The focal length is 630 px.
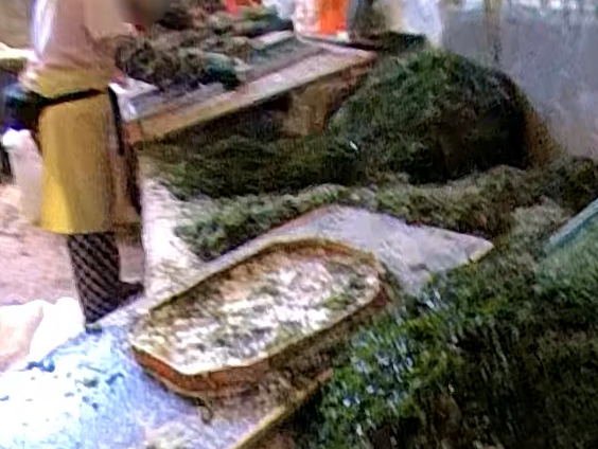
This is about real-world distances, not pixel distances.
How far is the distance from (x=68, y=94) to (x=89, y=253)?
547 millimetres

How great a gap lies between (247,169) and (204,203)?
0.263m

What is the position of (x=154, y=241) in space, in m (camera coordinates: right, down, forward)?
(-0.281, 0.034, 1.232)

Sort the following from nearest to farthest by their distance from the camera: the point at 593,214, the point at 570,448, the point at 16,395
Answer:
the point at 570,448 → the point at 16,395 → the point at 593,214

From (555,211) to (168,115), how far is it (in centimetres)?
124.3

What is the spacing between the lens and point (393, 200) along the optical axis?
1.176 meters

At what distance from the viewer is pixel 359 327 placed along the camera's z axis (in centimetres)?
79.2

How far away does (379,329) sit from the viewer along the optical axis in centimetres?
77.4

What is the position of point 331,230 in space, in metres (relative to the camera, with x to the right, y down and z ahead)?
(0.055, 0.010, 1.075)

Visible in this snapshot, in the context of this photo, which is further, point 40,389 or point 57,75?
point 57,75

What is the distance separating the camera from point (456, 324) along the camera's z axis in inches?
24.98

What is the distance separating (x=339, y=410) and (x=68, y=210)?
1.857 m

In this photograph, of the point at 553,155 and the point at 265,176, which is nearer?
the point at 553,155

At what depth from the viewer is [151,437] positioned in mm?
676

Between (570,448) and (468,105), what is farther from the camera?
(468,105)

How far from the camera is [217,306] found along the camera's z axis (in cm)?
88.4

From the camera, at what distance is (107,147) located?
6.595 ft

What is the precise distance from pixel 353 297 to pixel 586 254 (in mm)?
317

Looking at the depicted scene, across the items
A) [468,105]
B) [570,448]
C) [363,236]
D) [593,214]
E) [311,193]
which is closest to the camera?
[570,448]

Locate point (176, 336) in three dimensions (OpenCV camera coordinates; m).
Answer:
(-0.159, 0.146, 0.825)

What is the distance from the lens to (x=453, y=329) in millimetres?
626

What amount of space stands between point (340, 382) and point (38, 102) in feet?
5.401

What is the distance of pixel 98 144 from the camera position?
6.612 ft
